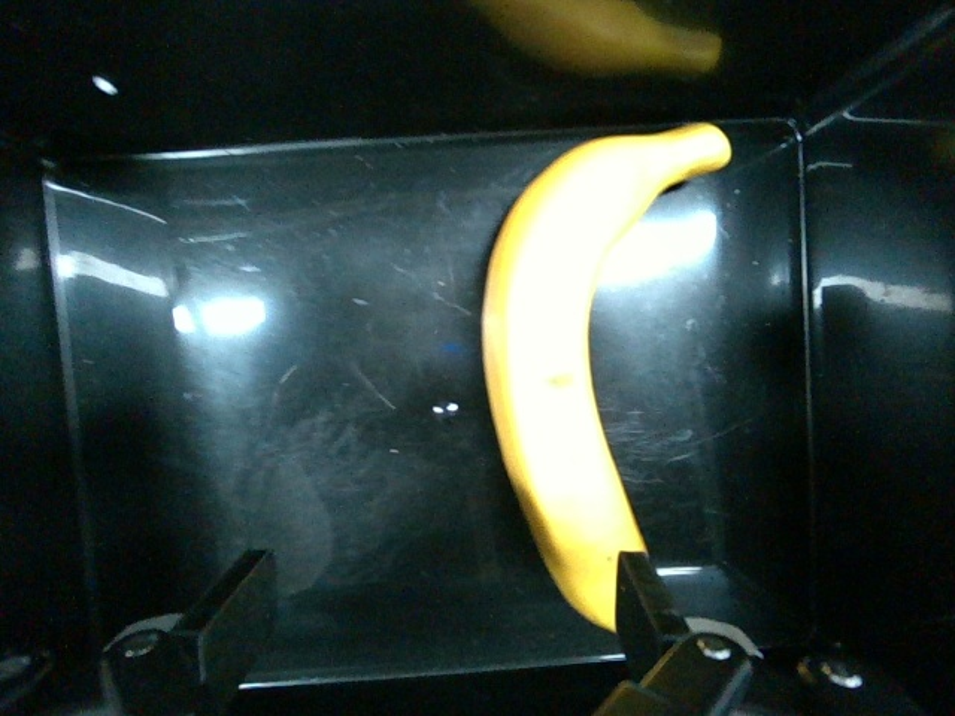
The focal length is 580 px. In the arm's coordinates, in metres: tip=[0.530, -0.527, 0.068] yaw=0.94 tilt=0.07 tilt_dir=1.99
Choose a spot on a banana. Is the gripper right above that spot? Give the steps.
Banana: at (594, 193)
Going straight down, the gripper lands at: (451, 512)
Gap right in the picture ≈ 0.052 m
Gap up in the picture ≈ 0.117 m
Picture right, in the arm's axes = (cos(yaw), sin(yaw)) = (cos(0.94), sin(0.94)) = (0.590, 0.808)
Picture up, in the arm's axes = (-sin(yaw), cos(yaw)) = (-0.808, 0.590)
Move = gap right · picture right + gap up · picture up = 0.052 · (0.590, 0.808) + 0.117 · (-0.808, 0.590) = (-0.064, 0.111) m
New position = tip + move = (0.530, -0.527) + (-0.064, 0.111) = (0.466, -0.416) m
Distance to move = √((-0.064)² + 0.111²) = 0.128 m
Lined up (within 0.02 m)? 0.128 ≥ 0.02, so no
